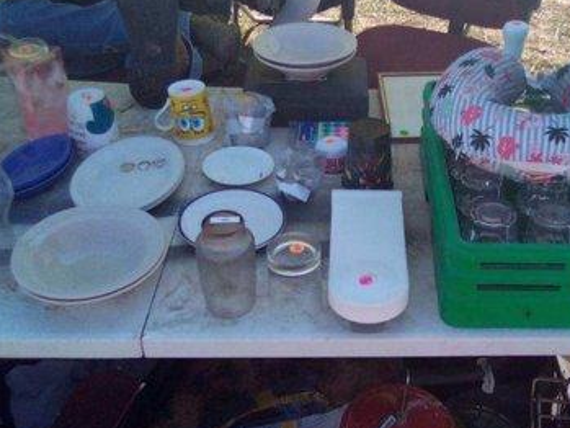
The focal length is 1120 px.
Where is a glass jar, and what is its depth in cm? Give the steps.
Pixel: (227, 265)
Edge pixels: (221, 211), (232, 317)
Apparent size = √((232 − 221)² + (317 − 211)²) = 107 px
True size ≈ 14.7 cm
Depth = focal length × true size ÷ apparent size = 1120 × 14.7 ÷ 107 = 153.9 cm
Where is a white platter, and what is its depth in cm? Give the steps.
Pixel: (87, 254)
Edge pixels: (10, 267), (165, 237)
Apparent size = √((165 − 10)² + (267 − 237)²) = 158 px
True size ≈ 22.8 cm
Depth = focal length × true size ÷ apparent size = 1120 × 22.8 ÷ 158 = 161.6 cm
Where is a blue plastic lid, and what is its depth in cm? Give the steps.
Pixel: (38, 160)
Edge pixels: (8, 175), (71, 141)
Apparent size = √((71 − 8)² + (175 − 141)²) = 72 px
True size ≈ 11.4 cm
Depth = focal length × true size ÷ apparent size = 1120 × 11.4 ÷ 72 = 177.3 cm
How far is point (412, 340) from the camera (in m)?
1.545
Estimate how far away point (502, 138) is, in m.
1.544
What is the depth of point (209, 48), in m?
2.466
